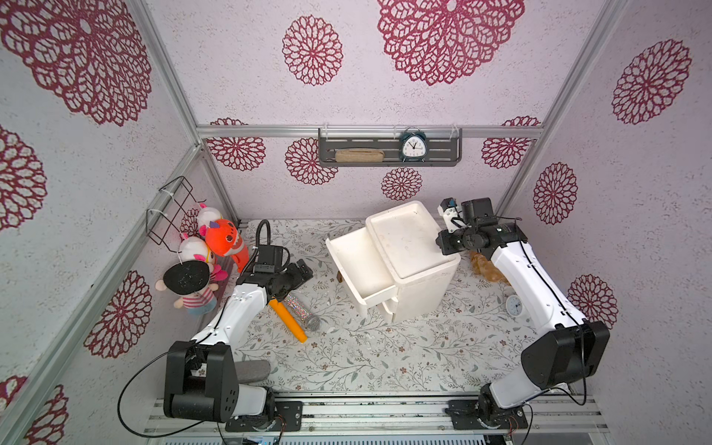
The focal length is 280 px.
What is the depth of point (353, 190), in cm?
117.1
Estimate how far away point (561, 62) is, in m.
0.808
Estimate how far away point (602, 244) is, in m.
0.763
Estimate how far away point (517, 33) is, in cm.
75.4
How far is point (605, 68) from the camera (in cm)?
74.5
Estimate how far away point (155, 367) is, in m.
0.391
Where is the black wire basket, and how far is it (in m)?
(165, 224), 0.774 m
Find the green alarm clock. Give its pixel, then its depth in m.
(414, 145), 0.915 m
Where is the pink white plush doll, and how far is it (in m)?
(196, 249), 0.874 m
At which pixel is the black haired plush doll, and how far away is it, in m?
(190, 279), 0.778 m
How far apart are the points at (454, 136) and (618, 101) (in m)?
0.409
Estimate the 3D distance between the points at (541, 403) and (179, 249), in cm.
117.5
